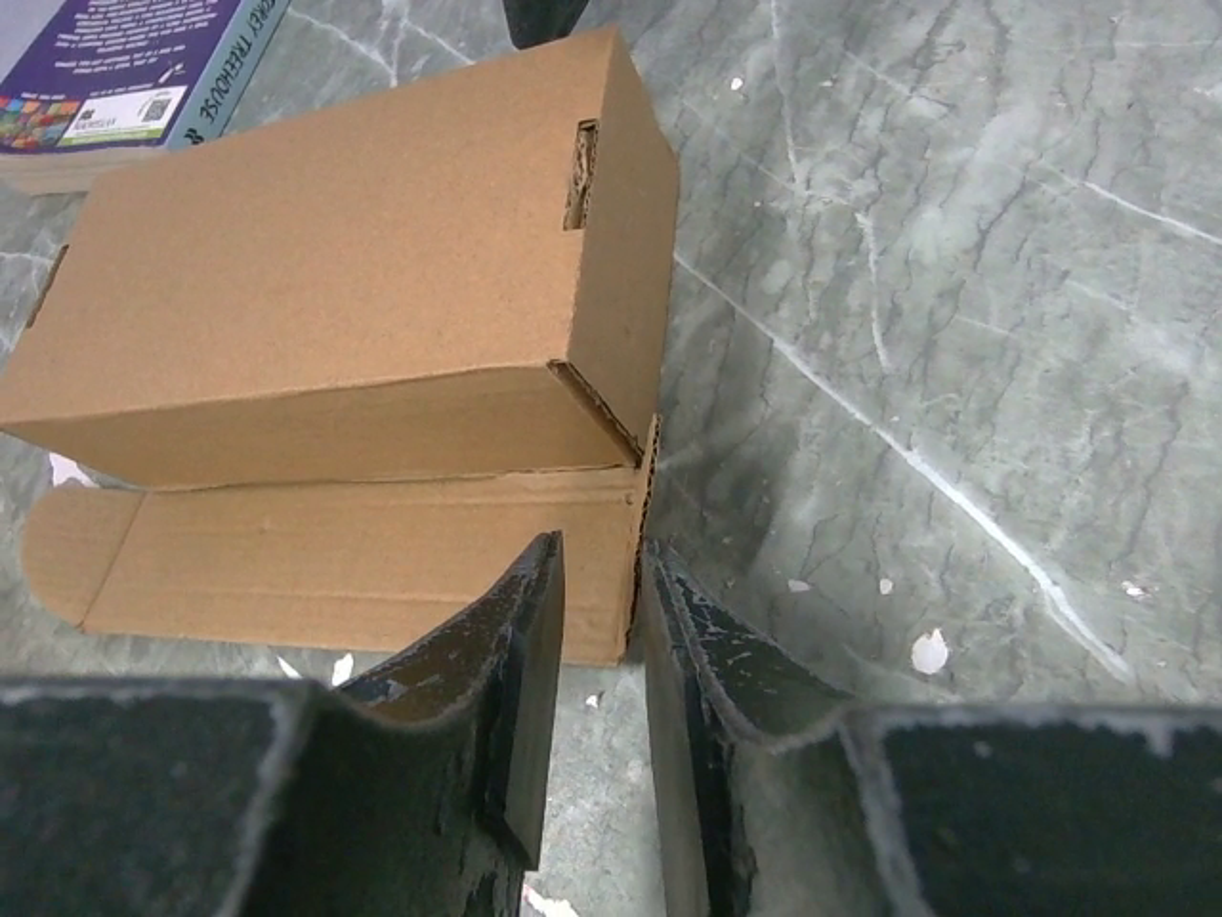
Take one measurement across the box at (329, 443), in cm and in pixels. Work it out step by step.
Physical span ≈ 13.9 cm
Edge pixels: (318, 645), (349, 103)
Span in pixels = √((349 - 318)² + (645 - 103)²) = 543 px
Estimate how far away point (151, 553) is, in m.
0.216
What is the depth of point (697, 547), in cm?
17.1
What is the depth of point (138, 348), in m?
0.189
